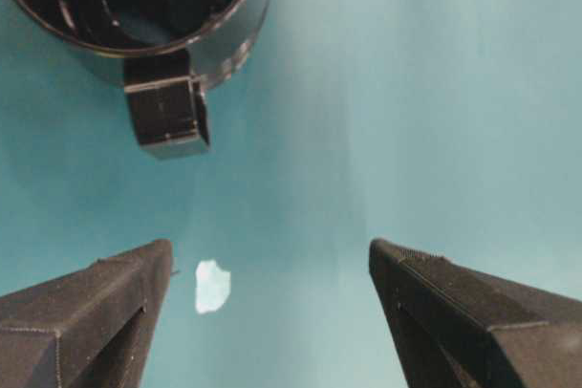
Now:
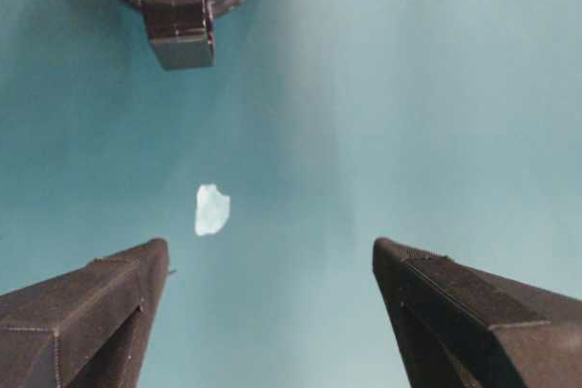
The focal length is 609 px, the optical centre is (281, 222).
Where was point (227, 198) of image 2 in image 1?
[228, 274]
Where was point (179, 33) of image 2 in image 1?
[170, 136]
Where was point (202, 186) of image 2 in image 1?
[201, 263]
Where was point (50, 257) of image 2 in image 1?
hidden
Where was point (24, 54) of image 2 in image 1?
[21, 138]
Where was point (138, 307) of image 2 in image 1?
on the gripper
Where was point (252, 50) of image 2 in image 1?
[248, 124]
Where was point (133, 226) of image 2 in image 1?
hidden
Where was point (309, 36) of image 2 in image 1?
[304, 109]
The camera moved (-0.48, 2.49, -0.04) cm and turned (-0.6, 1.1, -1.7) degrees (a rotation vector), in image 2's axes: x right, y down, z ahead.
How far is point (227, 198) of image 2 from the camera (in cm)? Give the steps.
Same point in image 1: (228, 274)
Lens distortion: small
Corrected for the turn = (228, 274) rotated by (0.6, -1.1, 1.7) degrees = (215, 266)
Shift in y = 266 - 198 = 68 px
Pixels from centre = 266 - 222 = 44 px
Depth = (focal length × move down - pixels from centre × move ahead) / shift = (609 × 2.49 - 44 × (-0.04)) / 68 = (1516.41 - (-1.76)) / 68 = 1518.17 / 68 = 22.3 cm
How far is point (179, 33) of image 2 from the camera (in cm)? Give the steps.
Same point in image 1: (170, 136)
Lens distortion: small
Corrected for the turn = (170, 136) rotated by (0.6, -1.1, 1.7) degrees = (160, 126)
Shift in y = 126 - 33 = 93 px
Pixels from centre = 126 - 222 = -96 px
Depth = (focal length × move down - pixels from centre × move ahead) / shift = (609 × 2.49 - (-96) × (-0.04)) / 93 = (1516.41 - 3.84) / 93 = 1512.57 / 93 = 16.3 cm
